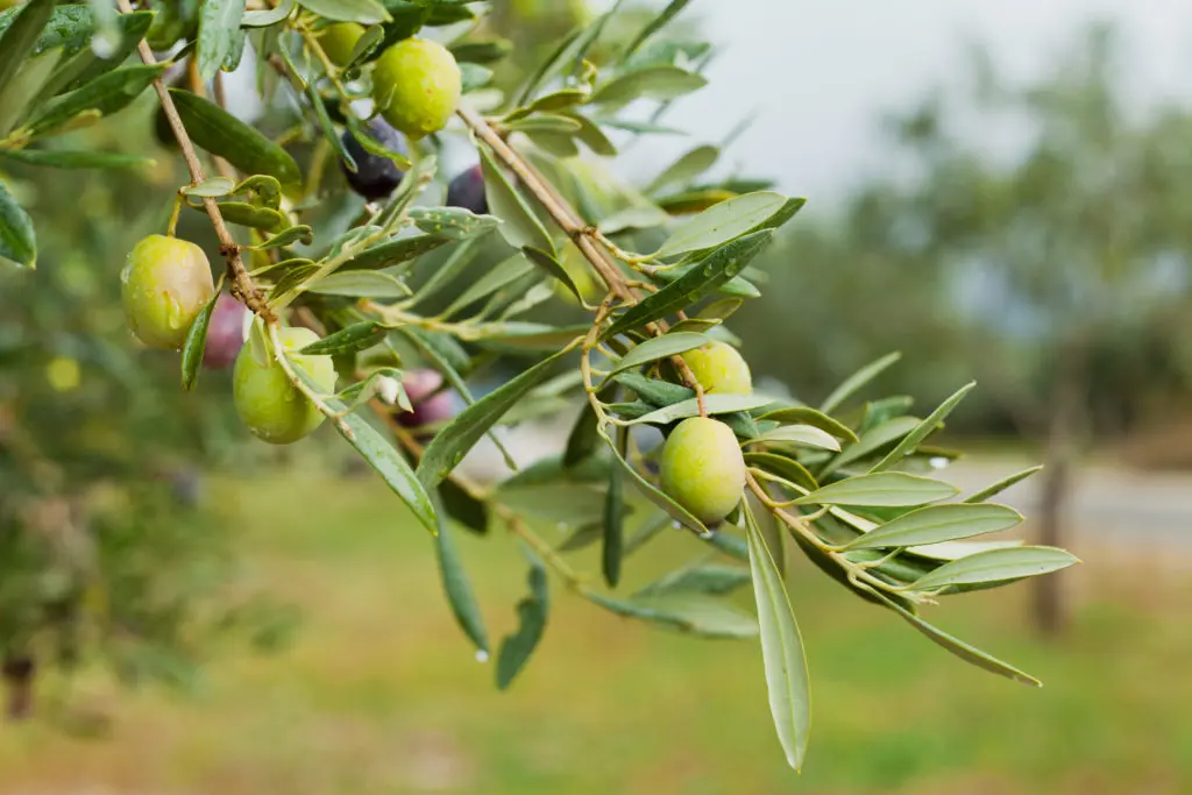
**Find the real distance, not the image one, between the olive tree branch at x=573, y=232 and the dark purple olive at x=373, y=164. Give it in millimeters. Roughly is fine. Digits only.**
76

**How far back from the lens is the narrow green leaf at x=781, y=648 (millimeters)? Roughly is fine. Digits only.**
301

**I want to know how far the dark purple olive at x=373, y=164 is from the camera. Give it in millimeters. Roughly is fine. Digits only.**
374

**how far behind the unripe olive at x=279, y=392, depth-wise, is the spot at x=860, y=440 (millimeters)? Roughly is fine. Digits only.**
48

